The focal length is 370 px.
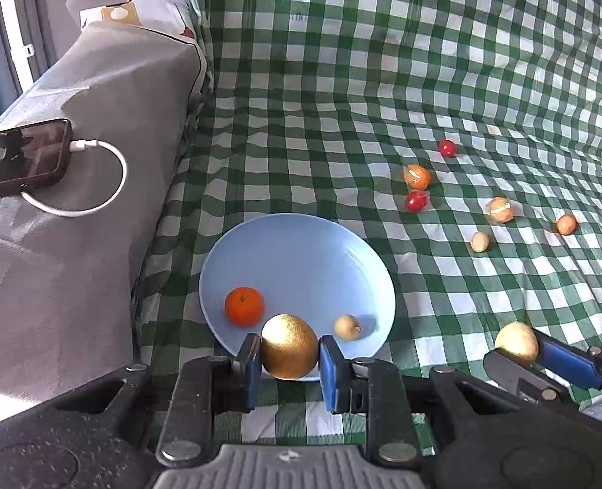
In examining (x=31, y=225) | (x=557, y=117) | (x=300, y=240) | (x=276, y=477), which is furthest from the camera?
(x=557, y=117)

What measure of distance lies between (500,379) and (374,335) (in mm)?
189

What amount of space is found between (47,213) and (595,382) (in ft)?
1.151

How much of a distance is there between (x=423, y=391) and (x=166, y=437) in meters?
0.067

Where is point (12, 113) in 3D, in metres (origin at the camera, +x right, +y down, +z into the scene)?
(-0.280, -0.131, 0.259)

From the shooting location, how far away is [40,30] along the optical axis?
0.632 meters

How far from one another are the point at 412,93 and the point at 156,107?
19.34 inches

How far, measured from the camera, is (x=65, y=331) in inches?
7.67

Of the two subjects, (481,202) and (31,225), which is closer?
(31,225)

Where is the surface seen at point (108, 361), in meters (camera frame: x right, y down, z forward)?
(-0.133, 0.080, 0.220)

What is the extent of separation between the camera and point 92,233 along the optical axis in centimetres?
24.1

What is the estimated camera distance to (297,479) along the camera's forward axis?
0.170ft

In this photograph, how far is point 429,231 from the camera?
46.7 cm

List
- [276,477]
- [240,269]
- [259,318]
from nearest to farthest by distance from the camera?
[276,477] < [259,318] < [240,269]

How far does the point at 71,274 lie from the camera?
0.702 ft

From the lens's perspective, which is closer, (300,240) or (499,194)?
(300,240)

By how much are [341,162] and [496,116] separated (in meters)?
0.416

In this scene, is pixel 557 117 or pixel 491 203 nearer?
pixel 491 203

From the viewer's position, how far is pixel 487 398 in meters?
0.077

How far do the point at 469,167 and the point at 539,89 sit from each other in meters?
0.325

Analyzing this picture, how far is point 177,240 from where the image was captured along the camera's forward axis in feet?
1.263

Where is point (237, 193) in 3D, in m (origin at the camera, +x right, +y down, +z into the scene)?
(-0.079, -0.064, 0.452)

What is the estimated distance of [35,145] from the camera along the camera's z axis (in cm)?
22.4
